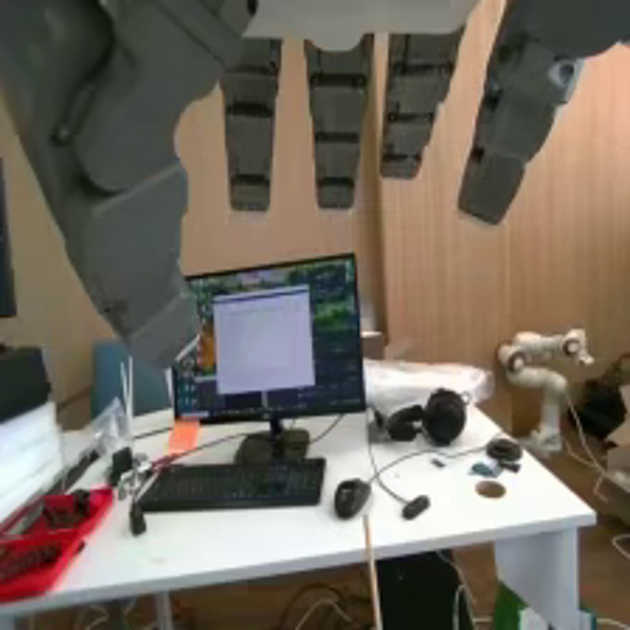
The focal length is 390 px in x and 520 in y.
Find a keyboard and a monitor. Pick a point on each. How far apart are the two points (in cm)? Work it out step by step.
Keyboard: pixel (279, 485), depth ≈ 92.0 cm
Monitor: pixel (277, 344), depth ≈ 106.2 cm
Gap in the image plane ≈ 24.6 cm
Depth gap = 106.2 − 92.0 = 14.2 cm
Total distance = √(gap in the image plane² + depth gap²) = √(24.6² + 14.2²) = 28.4 cm
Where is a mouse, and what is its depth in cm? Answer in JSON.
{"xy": [350, 496], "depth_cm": 81.4}
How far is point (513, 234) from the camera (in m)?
2.647
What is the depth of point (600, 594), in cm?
163.2
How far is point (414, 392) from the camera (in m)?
1.128
